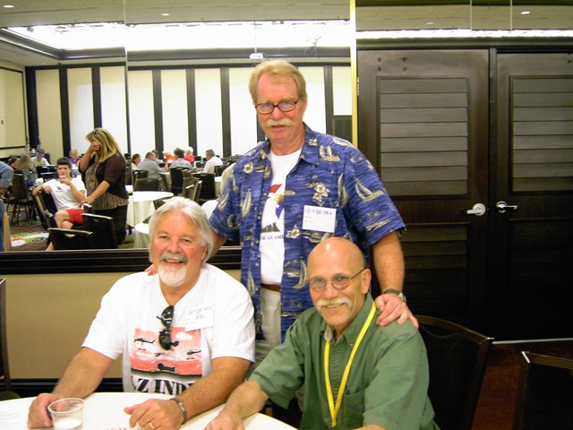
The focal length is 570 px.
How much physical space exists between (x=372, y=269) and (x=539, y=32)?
6.81 ft

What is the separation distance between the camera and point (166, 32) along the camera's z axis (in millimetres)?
3830

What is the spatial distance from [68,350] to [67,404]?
2334mm

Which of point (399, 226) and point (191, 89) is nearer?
point (399, 226)

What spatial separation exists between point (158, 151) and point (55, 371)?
1.66 metres

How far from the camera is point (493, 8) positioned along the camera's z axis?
13.4ft

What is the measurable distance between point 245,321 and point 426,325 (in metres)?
0.60

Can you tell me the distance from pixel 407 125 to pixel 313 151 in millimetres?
2179

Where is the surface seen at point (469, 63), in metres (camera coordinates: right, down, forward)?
(1.29, -1.07, 3.99)

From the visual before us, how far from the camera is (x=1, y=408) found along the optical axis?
1.60m

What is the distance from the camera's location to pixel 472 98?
13.1 ft

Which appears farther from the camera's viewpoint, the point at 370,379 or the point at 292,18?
the point at 292,18

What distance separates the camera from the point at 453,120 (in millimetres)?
4000

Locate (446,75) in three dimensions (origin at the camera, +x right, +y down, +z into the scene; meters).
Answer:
(1.12, -0.98, 3.98)

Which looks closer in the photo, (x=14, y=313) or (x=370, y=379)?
(x=370, y=379)

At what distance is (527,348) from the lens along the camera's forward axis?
13.6ft

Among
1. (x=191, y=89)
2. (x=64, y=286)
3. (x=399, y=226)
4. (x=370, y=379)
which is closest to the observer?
(x=370, y=379)

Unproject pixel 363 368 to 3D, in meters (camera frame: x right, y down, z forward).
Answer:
(0.22, 0.44, 1.61)

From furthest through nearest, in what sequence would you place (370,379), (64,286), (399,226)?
(64,286) > (399,226) > (370,379)

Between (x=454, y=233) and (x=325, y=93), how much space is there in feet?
4.51

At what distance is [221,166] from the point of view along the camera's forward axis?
4.26m

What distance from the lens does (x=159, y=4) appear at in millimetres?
3773

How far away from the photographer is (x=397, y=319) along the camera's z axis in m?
1.60
